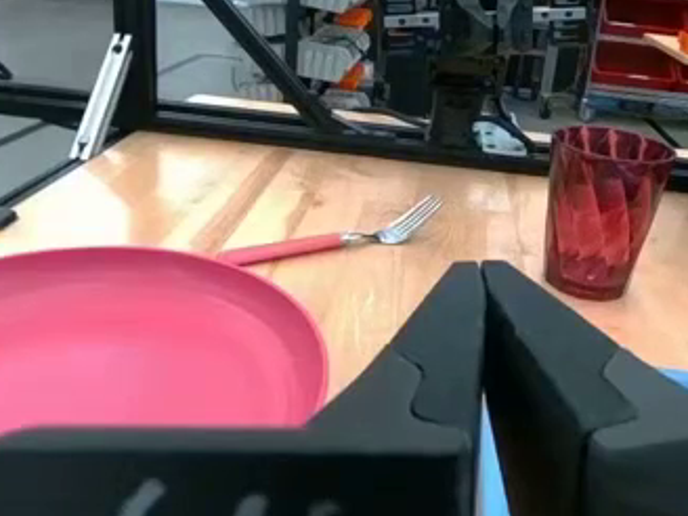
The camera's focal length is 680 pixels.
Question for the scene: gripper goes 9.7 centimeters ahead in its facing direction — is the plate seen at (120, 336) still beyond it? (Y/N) Y
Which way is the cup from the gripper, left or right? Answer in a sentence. That's right.
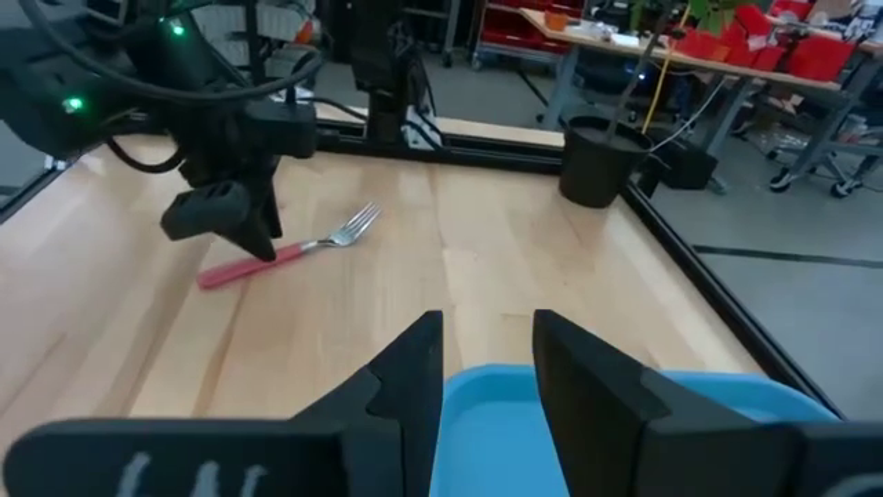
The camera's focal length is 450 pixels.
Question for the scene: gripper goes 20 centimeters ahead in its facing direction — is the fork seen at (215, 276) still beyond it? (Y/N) Y
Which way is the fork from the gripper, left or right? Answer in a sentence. That's left.
